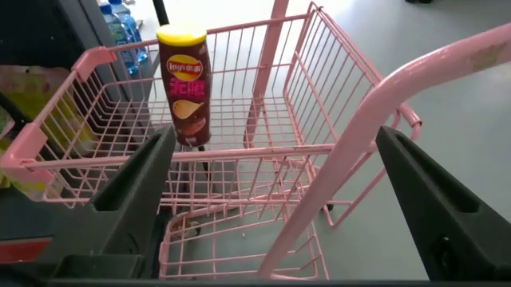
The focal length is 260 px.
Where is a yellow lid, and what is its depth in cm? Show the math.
Pixel: (176, 34)
Edge pixels: (156, 34), (206, 34)
Size in pixels = 206 − 156 = 50 px
Physical size ≈ 6.5 cm
Depth = focal length × physical size / size in pixels = 260 × 6.5 / 50 = 33.8 cm
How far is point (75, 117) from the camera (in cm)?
48.1
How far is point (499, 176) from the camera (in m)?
1.135
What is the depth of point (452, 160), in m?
1.200
